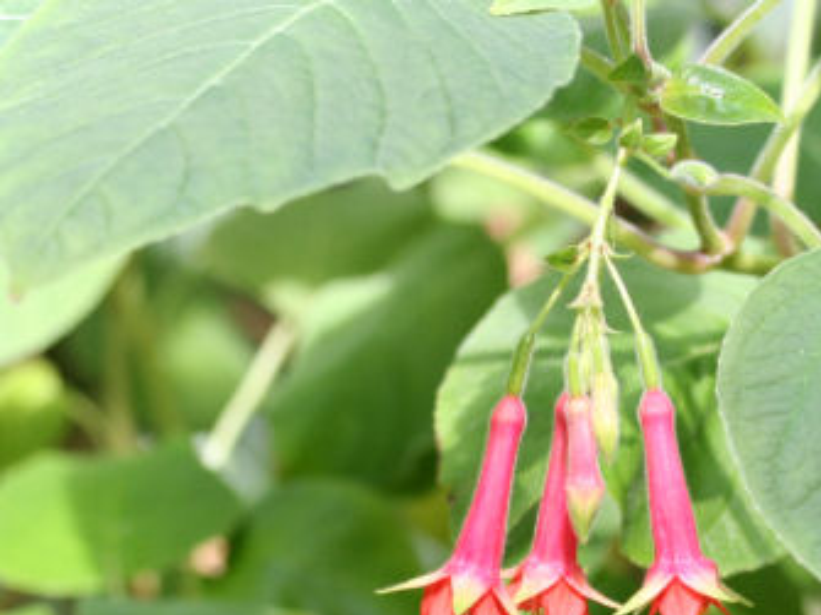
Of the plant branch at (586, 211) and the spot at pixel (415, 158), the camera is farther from the plant branch at (586, 211).
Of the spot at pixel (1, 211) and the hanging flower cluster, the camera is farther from the hanging flower cluster.
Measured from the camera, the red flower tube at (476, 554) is 43.0 centimeters away.
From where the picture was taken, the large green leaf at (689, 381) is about 48.1 centimeters away.
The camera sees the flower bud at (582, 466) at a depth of 42.4 centimeters.
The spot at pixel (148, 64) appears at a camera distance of 38.8 centimeters.
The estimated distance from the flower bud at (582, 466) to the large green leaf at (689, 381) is 6.4 centimeters.
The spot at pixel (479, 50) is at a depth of 40.0 centimeters.
